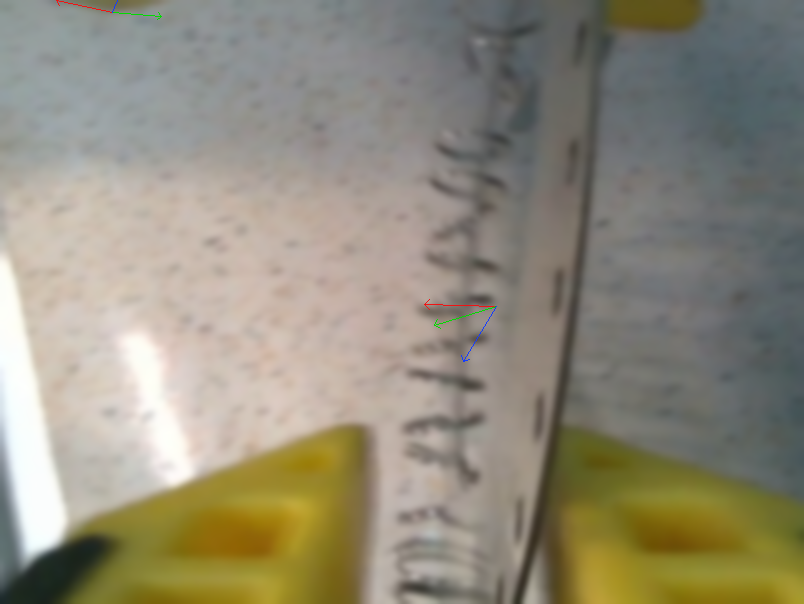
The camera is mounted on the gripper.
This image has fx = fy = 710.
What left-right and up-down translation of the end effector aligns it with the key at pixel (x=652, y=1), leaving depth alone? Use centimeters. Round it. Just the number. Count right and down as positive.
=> +7, -2
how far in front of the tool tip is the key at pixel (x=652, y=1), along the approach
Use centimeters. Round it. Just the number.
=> 20
